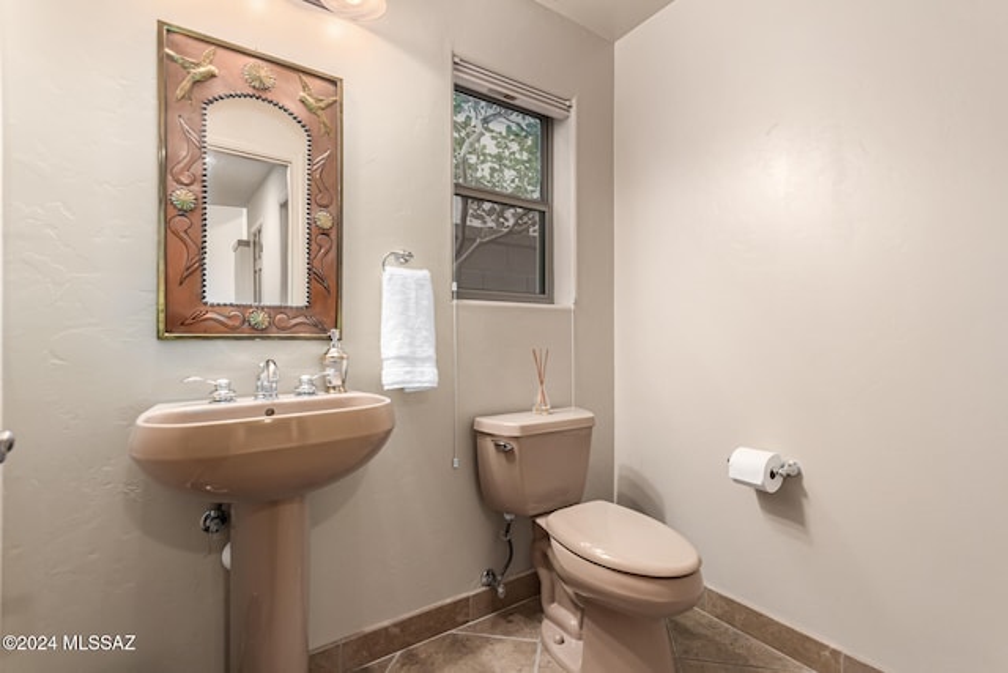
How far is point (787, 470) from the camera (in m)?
1.525
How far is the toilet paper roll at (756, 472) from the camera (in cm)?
152.0
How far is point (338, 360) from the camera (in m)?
1.422
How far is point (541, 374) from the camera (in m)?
1.898
